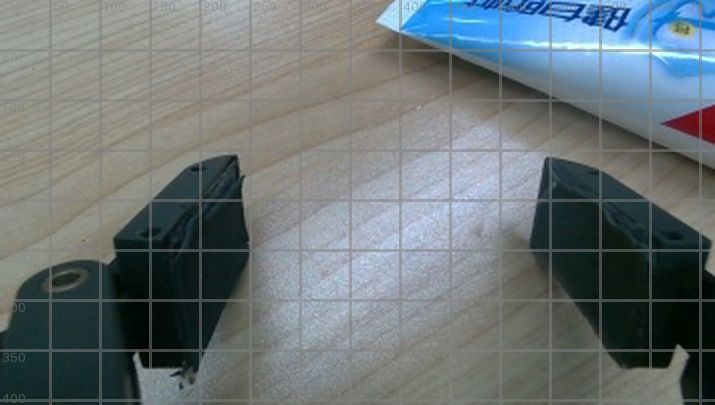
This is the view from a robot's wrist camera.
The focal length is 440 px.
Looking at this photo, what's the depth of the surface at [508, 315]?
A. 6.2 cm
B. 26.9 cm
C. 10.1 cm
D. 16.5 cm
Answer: C. 10.1 cm
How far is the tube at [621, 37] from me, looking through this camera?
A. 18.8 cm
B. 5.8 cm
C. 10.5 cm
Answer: C. 10.5 cm
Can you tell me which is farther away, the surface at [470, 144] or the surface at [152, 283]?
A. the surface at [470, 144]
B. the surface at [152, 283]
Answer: A. the surface at [470, 144]
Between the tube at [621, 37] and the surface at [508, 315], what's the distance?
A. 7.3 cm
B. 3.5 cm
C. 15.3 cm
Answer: A. 7.3 cm
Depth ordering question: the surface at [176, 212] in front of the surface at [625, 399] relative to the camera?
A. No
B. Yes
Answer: B. Yes
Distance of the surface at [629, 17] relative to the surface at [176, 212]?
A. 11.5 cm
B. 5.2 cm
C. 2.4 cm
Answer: A. 11.5 cm
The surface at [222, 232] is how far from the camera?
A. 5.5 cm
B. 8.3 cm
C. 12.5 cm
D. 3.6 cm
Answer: B. 8.3 cm
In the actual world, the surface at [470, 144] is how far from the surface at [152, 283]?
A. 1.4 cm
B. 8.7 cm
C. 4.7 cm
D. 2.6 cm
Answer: B. 8.7 cm
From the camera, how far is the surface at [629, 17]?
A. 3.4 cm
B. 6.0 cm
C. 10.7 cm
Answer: C. 10.7 cm
